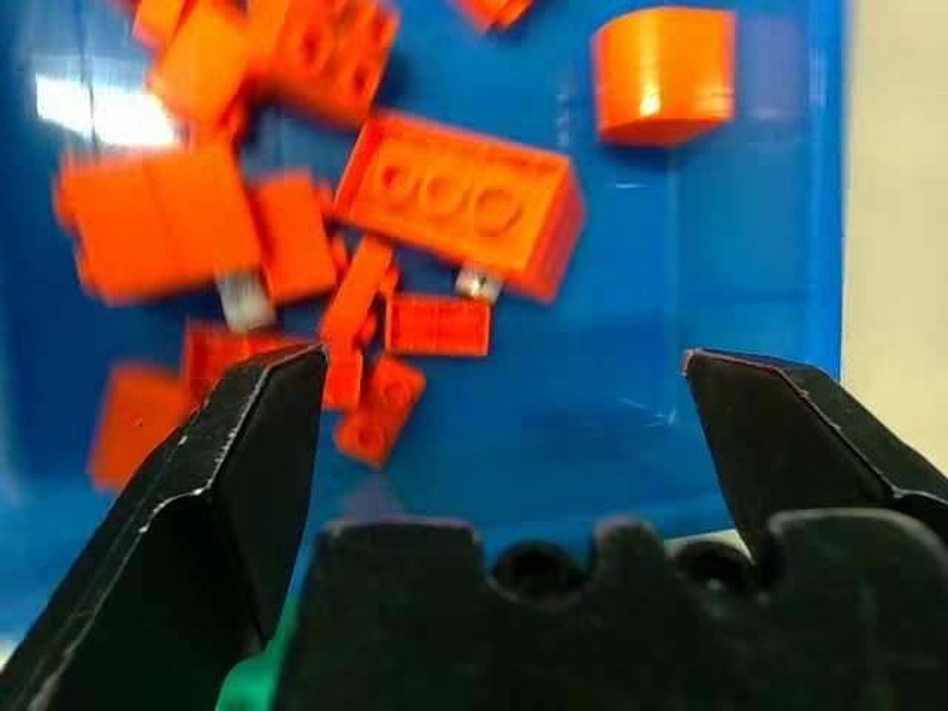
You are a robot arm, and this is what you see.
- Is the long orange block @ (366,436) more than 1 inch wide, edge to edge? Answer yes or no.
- no
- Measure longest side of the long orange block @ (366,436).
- about 1.2 inches
